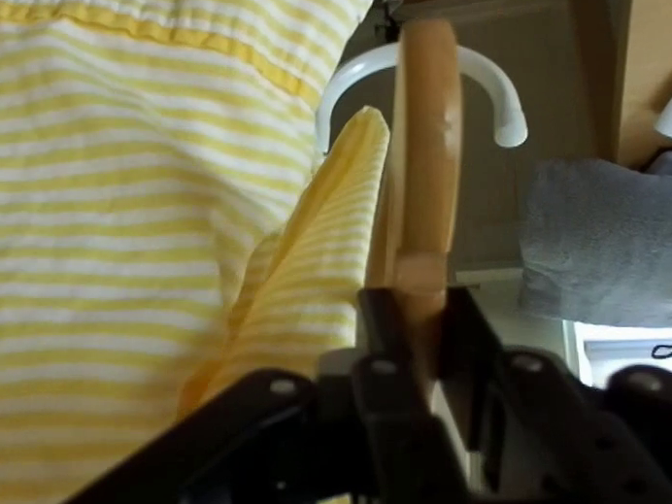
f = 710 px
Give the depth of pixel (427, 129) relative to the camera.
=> 0.144 metres
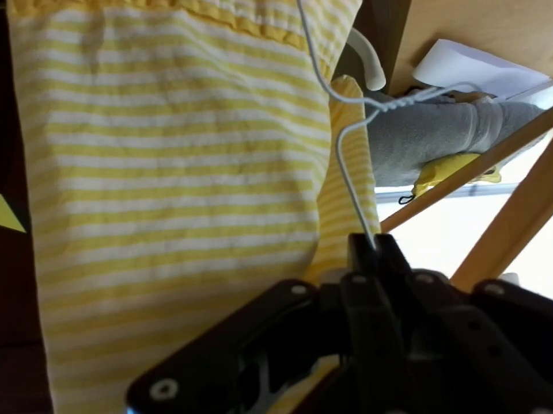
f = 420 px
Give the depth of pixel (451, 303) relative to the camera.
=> 0.109 metres
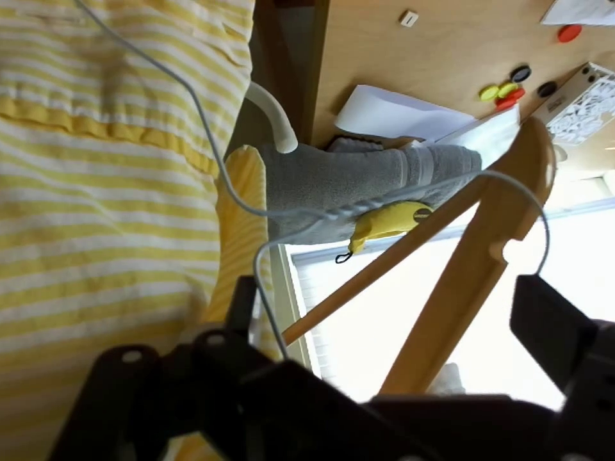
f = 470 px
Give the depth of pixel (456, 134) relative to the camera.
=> 0.879 metres
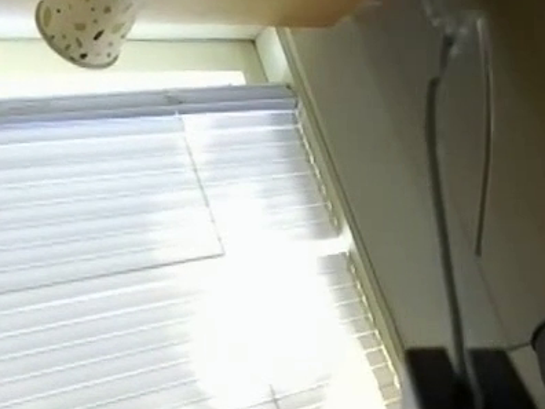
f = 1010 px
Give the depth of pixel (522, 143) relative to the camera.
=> 1.637 metres
